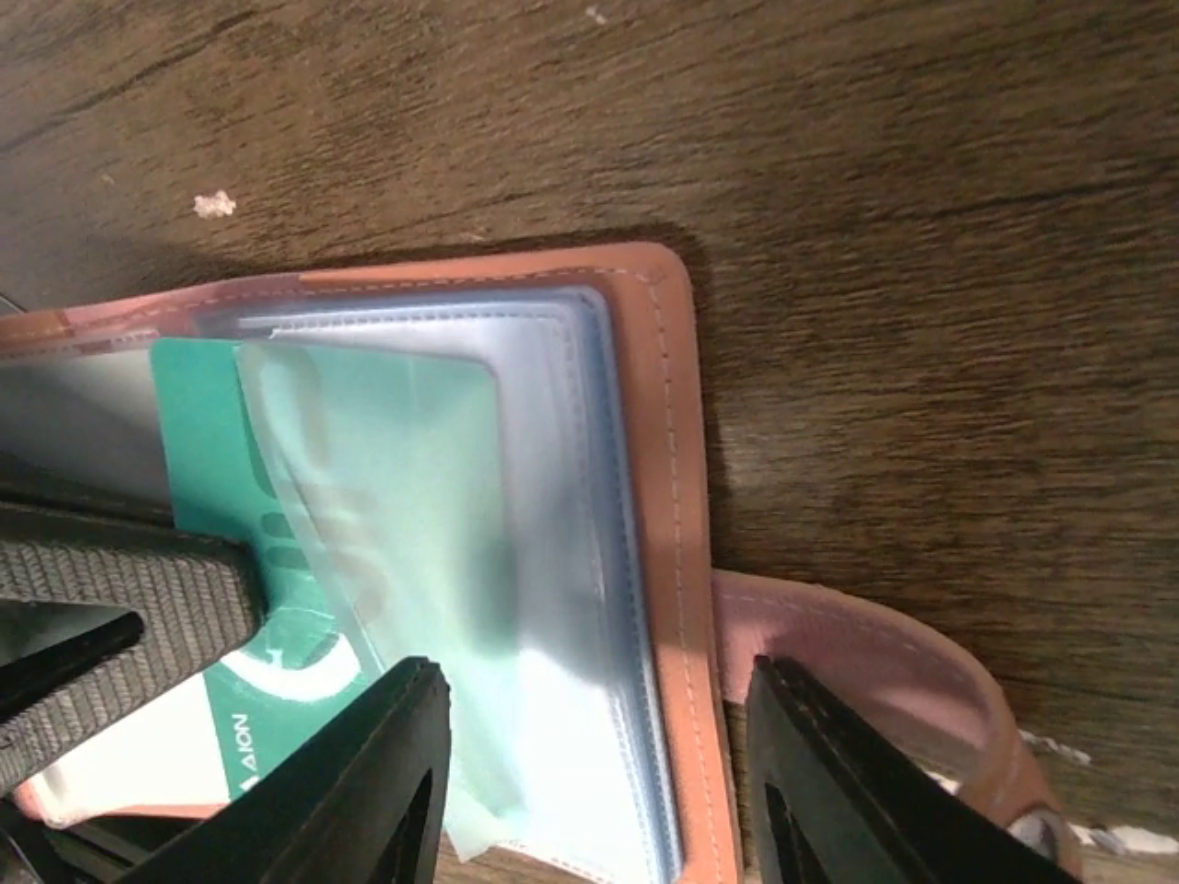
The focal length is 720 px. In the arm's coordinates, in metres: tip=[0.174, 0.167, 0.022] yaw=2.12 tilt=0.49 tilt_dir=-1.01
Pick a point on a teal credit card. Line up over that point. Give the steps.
Teal credit card: at (284, 686)
Going straight down, the gripper lands at: (613, 680)
Error right in the image: about -0.055 m
Error up in the image: about -0.018 m
Image right, in the arm's axes = (cos(yaw), sin(yaw)) = (cos(2.12), sin(2.12)) = (-0.522, 0.853)
Image up, in the arm's axes = (-sin(yaw), cos(yaw)) = (-0.853, -0.522)
Move = error right * image right + error up * image up = -0.055 * (-0.522, 0.853) + (-0.018) * (-0.853, -0.522) = (0.044, -0.038) m
Goal = tip + move = (0.174, 0.167) + (0.044, -0.038) = (0.218, 0.129) m
Distance to move = sqrt(0.044^2 + (-0.038)^2) = 0.058 m
Already lined up (within 0.02 m)? 0.058 >= 0.02, so no
